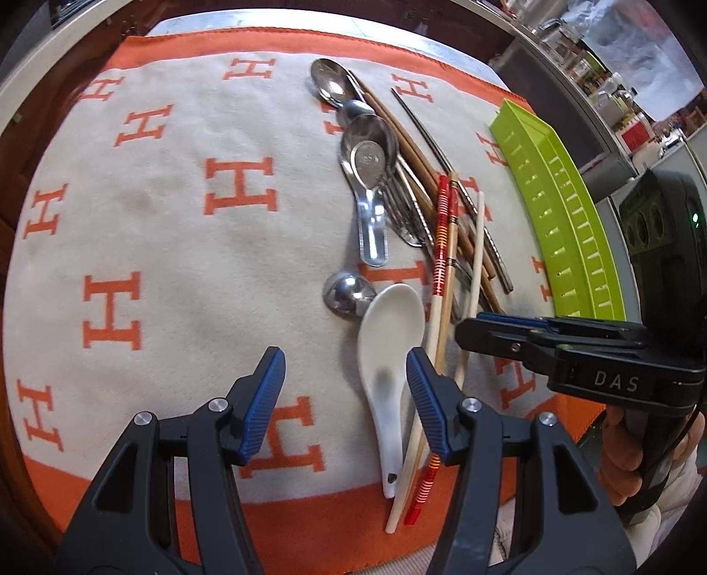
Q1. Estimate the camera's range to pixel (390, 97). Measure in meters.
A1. 0.222 meters

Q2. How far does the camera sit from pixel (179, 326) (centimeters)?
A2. 11.9 centimeters

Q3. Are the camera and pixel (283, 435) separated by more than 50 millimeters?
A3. yes

